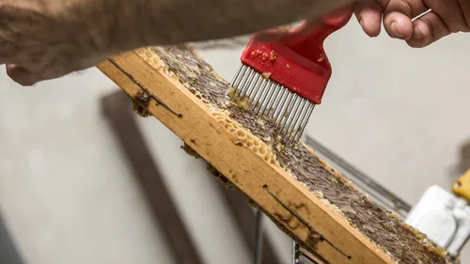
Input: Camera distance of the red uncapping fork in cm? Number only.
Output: 55
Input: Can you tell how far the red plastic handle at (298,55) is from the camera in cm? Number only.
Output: 55
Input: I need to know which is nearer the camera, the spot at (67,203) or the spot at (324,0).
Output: spot at (324,0)
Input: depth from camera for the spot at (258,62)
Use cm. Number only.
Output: 55
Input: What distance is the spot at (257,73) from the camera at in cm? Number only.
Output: 56
